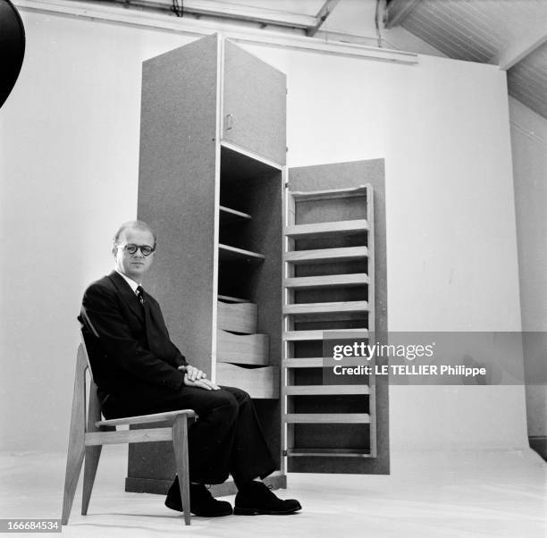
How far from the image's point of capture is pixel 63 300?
18.2ft

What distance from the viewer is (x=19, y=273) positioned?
5.50 m

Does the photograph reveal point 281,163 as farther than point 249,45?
No

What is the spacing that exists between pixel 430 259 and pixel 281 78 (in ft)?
8.92

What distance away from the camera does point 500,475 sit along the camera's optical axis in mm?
4695

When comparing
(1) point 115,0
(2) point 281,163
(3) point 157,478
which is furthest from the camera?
(1) point 115,0

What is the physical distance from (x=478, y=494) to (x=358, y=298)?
1.11 meters

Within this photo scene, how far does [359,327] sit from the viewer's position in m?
4.07

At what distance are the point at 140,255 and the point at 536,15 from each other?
15.0ft

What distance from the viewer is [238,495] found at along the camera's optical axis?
9.12ft

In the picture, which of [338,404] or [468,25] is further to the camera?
[468,25]

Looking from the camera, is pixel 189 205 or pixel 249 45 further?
pixel 249 45

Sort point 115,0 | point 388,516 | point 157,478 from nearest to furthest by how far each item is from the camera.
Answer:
point 388,516 → point 157,478 → point 115,0

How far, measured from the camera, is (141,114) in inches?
152

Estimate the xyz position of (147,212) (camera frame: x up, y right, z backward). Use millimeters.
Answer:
(271, -603, -3740)

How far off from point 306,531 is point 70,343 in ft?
11.2

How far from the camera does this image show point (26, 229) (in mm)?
5555

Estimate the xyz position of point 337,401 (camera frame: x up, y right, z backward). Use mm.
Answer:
(-688, 331, -4066)

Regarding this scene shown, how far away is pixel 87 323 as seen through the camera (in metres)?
2.79

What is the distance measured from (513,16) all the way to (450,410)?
3.21 m

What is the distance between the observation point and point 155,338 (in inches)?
116

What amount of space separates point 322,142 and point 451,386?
7.34 ft

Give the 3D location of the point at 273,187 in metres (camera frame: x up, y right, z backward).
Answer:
(0.42, 0.00, -4.07)
